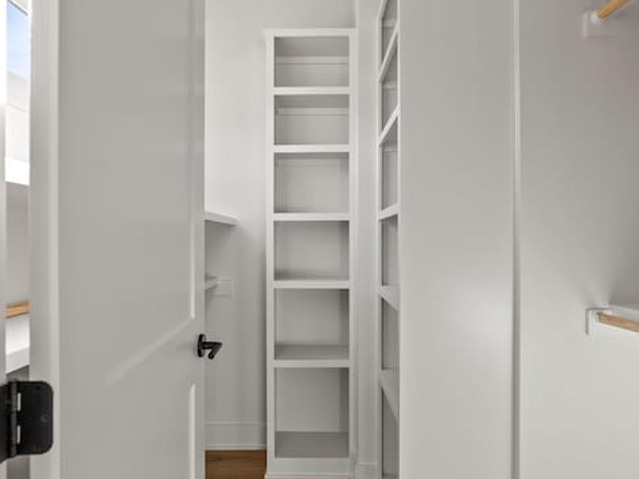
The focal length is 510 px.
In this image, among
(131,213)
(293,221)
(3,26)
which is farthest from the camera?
(293,221)

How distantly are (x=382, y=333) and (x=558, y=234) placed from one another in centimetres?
106

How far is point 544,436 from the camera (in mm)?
1317

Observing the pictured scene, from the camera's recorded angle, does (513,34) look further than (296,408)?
No

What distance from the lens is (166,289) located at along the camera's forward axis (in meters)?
1.02

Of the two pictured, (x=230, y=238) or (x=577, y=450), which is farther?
(x=230, y=238)

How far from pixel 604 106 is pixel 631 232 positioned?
33cm

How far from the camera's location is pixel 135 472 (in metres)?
0.83

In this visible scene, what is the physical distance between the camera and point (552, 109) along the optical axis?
51.8 inches

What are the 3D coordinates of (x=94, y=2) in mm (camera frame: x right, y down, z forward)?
(-298, -315, 679)

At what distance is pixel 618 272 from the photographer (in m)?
1.31

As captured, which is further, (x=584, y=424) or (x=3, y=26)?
(x=584, y=424)

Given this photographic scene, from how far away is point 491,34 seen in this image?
4.56ft

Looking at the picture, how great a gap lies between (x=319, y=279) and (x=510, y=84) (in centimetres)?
149

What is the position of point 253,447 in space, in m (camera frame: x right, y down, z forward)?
(-0.35, 1.09, 2.68)

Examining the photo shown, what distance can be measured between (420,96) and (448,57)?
13cm

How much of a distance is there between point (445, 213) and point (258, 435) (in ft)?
5.95

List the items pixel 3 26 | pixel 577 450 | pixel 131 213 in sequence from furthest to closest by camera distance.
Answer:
pixel 577 450, pixel 131 213, pixel 3 26

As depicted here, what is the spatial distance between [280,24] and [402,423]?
214cm

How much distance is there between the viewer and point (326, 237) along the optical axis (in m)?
2.67

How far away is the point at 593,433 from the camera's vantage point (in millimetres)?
1309

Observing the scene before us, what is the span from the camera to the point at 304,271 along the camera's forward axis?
8.78ft

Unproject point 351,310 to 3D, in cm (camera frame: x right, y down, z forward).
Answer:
(15, 32, 233)
